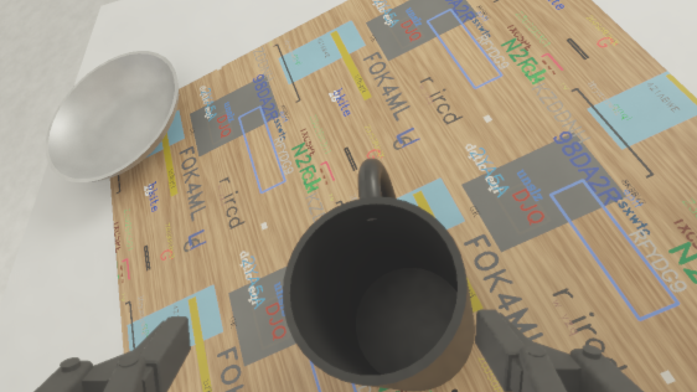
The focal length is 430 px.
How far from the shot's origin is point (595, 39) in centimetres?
27.8

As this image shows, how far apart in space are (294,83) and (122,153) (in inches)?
6.08

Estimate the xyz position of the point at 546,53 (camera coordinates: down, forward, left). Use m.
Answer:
(-0.093, 0.283, -0.129)

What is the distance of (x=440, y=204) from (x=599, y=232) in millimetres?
84

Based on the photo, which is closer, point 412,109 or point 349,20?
point 412,109

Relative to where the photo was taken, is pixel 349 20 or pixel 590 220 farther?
pixel 349 20

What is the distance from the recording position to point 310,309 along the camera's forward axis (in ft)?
0.583

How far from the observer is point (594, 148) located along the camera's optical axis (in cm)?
24.9

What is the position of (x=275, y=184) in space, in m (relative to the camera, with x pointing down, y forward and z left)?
(-0.008, 0.301, 0.051)

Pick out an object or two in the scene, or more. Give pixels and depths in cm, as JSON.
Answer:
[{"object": "mug", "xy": [380, 292], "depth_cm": 24.6}, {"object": "bowl", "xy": [113, 117], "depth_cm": 37.4}]

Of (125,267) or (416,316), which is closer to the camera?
(416,316)

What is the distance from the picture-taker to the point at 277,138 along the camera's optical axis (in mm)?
318

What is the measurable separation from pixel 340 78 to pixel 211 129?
11.0 cm

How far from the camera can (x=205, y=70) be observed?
1.223ft

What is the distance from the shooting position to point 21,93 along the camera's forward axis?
1.927 meters

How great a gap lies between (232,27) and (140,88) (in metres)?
0.098

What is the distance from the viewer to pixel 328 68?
332 mm

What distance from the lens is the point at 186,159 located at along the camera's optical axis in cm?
33.5
